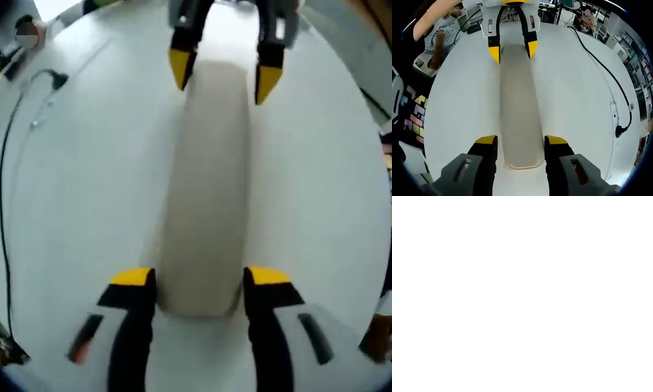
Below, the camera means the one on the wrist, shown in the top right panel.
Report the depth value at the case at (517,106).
around 4.5 inches

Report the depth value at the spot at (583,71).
around 7.2 inches

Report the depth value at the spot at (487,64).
around 7.5 inches

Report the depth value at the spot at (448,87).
around 6.7 inches

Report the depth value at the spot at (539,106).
around 5.9 inches

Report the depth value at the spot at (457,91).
around 6.5 inches

